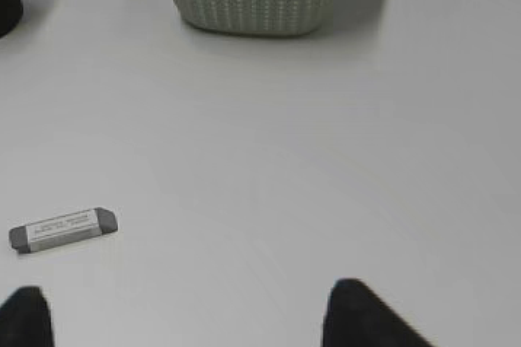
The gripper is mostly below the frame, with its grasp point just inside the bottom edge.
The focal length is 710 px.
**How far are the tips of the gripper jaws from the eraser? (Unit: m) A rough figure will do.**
approximately 0.32 meters

